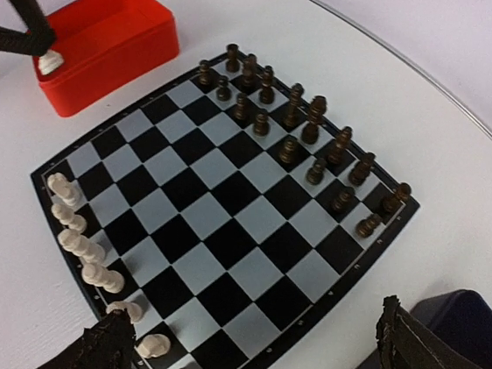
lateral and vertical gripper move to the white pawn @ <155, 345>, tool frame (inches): 3 to the left; 3 down
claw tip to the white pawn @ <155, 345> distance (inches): 4
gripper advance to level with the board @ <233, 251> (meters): 0.12
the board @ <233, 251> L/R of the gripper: left
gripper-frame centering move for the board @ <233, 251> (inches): 1 to the left; 3 down
